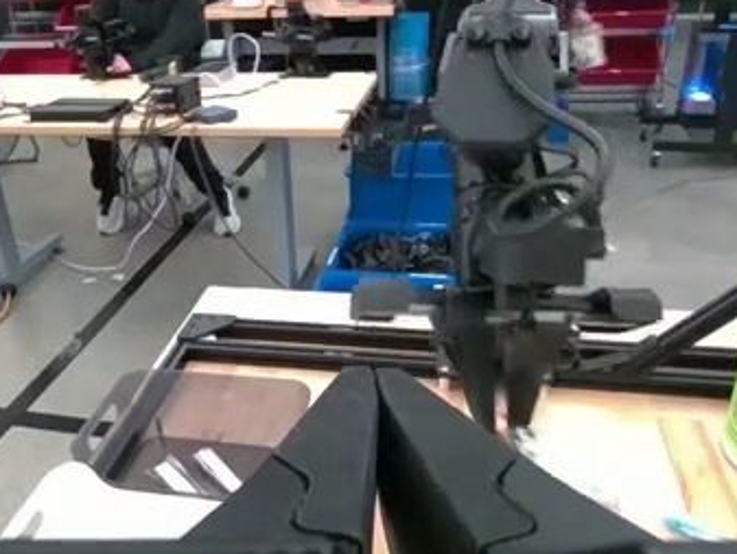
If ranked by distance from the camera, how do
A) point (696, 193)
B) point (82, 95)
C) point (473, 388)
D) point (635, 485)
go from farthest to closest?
point (696, 193) → point (82, 95) → point (635, 485) → point (473, 388)

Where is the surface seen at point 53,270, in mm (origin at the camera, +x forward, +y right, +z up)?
(2983, -1377, 28)

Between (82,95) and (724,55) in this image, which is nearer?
(82,95)

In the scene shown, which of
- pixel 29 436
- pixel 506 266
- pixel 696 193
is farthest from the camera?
pixel 696 193

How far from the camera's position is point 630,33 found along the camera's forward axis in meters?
4.308

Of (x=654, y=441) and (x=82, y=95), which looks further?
(x=82, y=95)

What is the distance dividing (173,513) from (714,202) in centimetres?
348.1

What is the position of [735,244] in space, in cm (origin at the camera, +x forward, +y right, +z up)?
(311.4, 154.4, 13.8)

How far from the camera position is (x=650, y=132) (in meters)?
4.455

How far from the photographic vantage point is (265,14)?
4.129 m

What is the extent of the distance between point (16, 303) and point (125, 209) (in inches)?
33.29

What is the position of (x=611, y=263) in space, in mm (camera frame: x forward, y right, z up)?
(2966, 978, 52)

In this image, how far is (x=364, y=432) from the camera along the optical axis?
82 millimetres

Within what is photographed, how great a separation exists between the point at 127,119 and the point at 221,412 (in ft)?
5.390

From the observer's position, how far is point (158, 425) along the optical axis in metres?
0.739

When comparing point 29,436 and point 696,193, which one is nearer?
point 29,436

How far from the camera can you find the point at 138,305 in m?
2.700

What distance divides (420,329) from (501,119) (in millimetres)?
522

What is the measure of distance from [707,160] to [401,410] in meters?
4.398

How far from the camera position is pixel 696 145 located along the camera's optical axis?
400.0cm

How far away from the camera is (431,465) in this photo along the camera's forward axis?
0.076m

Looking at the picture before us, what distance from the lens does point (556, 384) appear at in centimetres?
81.1

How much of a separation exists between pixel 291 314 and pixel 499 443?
2.856ft
